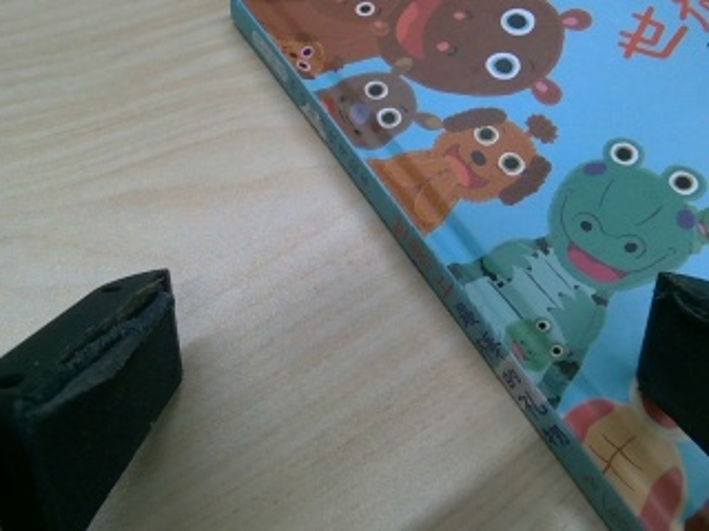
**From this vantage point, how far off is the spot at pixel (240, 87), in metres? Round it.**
About 0.14m.

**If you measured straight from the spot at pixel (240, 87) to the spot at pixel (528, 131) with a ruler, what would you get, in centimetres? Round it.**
About 8cm.

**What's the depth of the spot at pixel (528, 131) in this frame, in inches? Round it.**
About 4in.

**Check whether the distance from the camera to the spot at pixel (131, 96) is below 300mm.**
Yes.

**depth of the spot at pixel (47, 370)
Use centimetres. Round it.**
About 6cm.

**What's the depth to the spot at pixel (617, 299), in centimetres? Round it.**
About 9cm.

